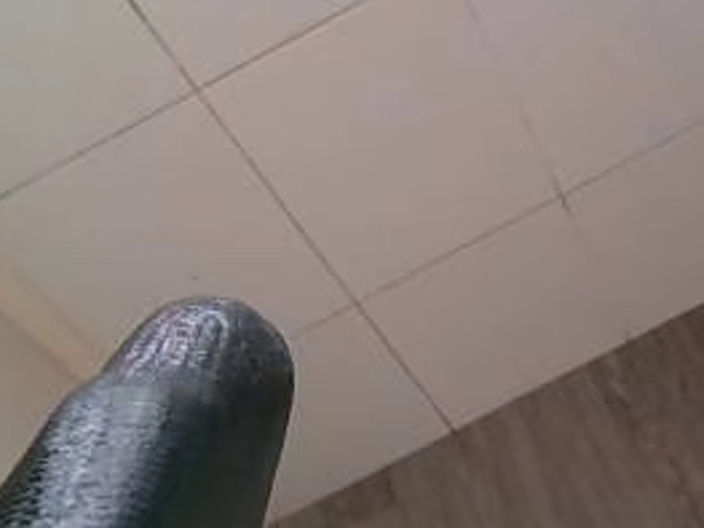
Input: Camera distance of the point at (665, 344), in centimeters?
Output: Around 101.8 cm.
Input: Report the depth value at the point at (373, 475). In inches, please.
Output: Around 43.0 in.
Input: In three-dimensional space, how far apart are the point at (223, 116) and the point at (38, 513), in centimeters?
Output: Around 75.5 cm.
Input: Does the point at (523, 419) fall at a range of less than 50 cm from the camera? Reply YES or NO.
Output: NO.
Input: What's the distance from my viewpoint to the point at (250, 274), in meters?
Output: Around 0.908 m.
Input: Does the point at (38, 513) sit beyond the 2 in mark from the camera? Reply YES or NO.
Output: YES.
